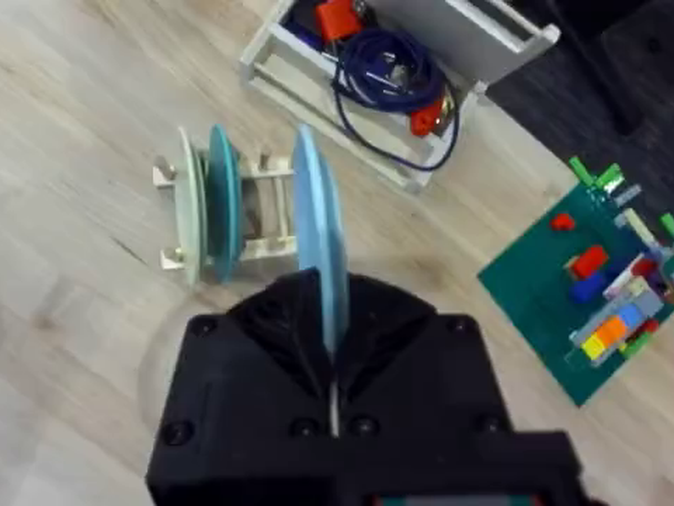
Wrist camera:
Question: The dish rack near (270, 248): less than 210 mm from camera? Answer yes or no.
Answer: No.

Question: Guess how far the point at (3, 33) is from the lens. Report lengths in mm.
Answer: The point at (3, 33) sits about 408 mm away.

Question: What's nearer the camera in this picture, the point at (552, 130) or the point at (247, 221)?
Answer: I'd say the point at (247, 221).

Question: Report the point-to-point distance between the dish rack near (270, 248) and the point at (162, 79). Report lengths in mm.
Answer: Around 171 mm.

